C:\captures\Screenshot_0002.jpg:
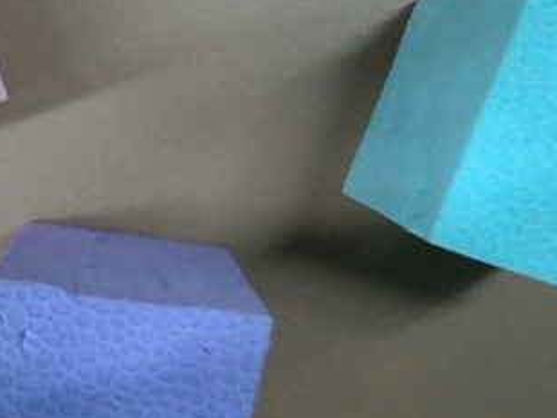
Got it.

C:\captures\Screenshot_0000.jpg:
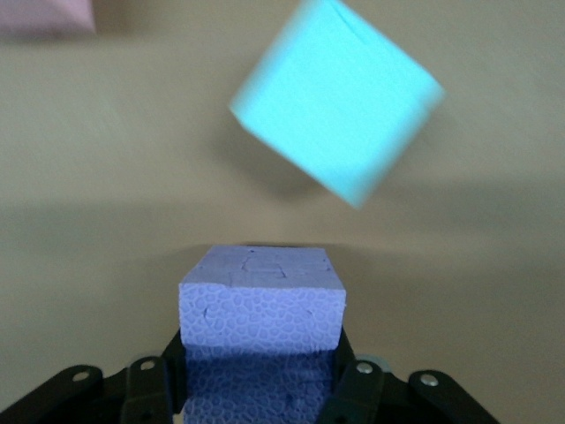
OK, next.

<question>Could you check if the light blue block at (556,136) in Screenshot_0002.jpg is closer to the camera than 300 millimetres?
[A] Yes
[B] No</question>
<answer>[A]</answer>
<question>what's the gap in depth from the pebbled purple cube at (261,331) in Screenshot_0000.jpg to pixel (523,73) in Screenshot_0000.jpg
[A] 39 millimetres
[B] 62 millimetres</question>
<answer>[B]</answer>
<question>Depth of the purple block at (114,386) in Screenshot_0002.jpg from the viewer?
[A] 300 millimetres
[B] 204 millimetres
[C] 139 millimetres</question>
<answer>[C]</answer>
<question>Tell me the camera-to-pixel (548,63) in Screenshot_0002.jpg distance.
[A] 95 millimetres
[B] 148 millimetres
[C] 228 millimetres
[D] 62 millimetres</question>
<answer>[B]</answer>
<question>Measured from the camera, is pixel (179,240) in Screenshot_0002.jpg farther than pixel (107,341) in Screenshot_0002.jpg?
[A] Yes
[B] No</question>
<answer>[A]</answer>
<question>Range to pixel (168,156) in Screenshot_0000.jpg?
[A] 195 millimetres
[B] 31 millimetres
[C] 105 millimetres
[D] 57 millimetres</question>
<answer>[A]</answer>
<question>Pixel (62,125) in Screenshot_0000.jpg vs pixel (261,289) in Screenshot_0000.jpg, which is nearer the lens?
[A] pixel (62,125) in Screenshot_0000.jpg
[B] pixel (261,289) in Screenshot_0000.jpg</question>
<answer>[B]</answer>
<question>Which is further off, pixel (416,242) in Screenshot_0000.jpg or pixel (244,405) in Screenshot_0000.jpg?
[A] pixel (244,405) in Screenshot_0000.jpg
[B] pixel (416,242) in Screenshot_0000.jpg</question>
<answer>[B]</answer>
